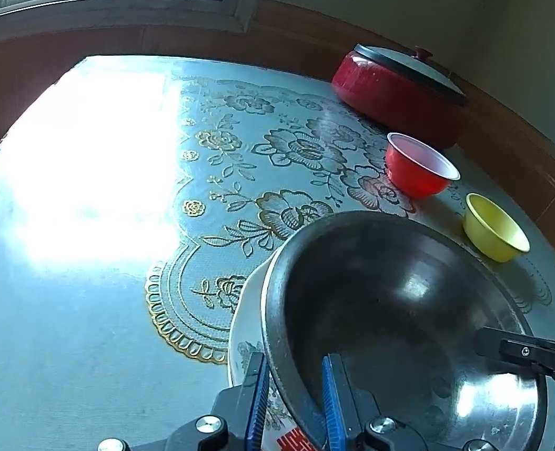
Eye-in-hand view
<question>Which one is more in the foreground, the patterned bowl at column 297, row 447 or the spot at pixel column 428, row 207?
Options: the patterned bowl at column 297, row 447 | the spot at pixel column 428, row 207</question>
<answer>the patterned bowl at column 297, row 447</answer>
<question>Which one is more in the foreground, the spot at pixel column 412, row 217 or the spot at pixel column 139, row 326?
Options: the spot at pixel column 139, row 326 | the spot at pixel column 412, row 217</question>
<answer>the spot at pixel column 139, row 326</answer>
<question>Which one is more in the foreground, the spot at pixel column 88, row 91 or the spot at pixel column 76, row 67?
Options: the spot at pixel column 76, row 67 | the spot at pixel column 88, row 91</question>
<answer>the spot at pixel column 88, row 91</answer>
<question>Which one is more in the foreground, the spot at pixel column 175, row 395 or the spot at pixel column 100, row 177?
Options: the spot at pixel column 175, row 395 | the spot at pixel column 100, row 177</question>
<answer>the spot at pixel column 175, row 395</answer>
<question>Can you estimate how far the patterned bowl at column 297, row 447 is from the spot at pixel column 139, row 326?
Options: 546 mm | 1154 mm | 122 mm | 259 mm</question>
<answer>122 mm</answer>
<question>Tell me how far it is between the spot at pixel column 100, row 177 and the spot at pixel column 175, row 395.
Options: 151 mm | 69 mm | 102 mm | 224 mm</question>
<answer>224 mm</answer>
